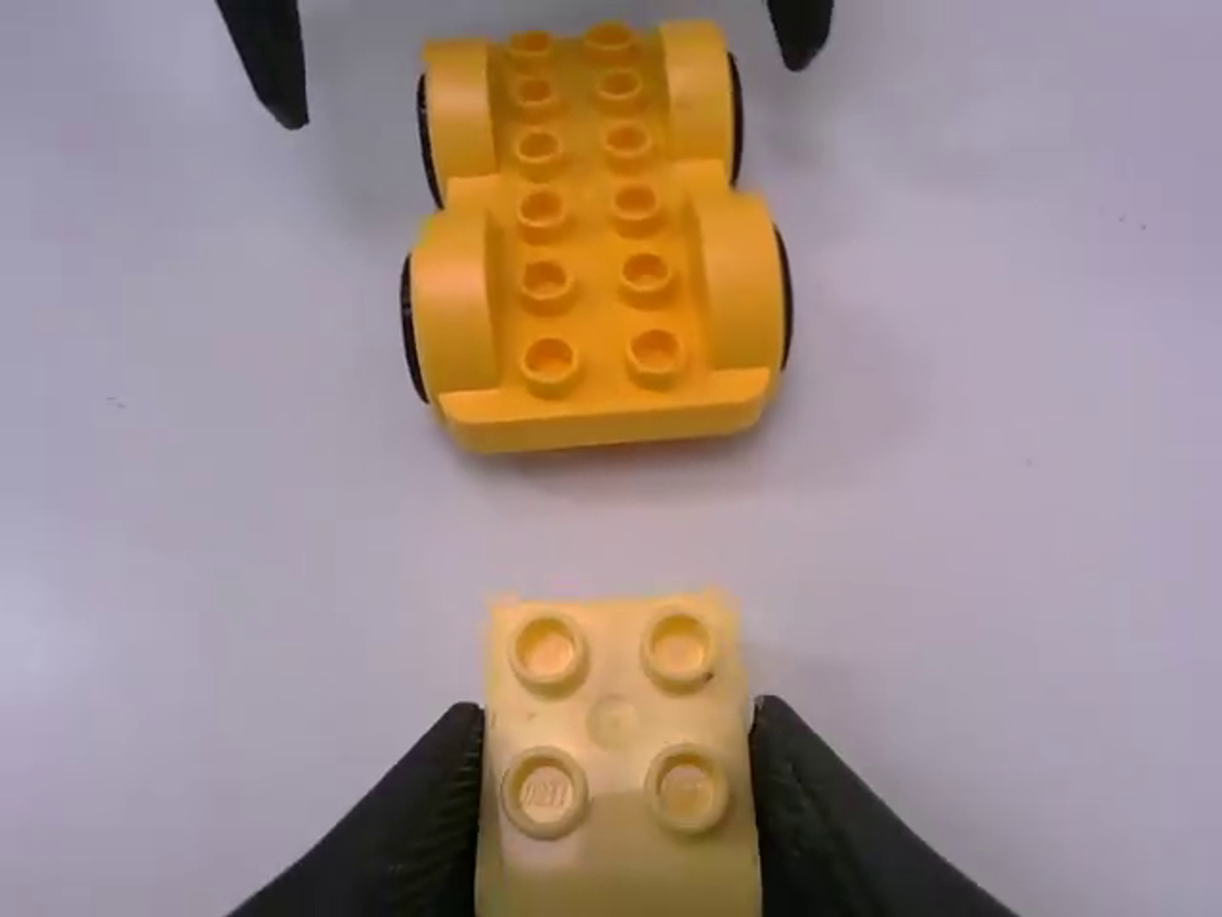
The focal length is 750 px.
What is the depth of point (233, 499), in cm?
13.0
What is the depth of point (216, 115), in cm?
18.3
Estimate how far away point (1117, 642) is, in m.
0.112
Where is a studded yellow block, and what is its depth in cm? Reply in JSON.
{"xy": [596, 291], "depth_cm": 12.3}
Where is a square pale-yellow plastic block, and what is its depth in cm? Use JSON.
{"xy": [617, 812], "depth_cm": 8.4}
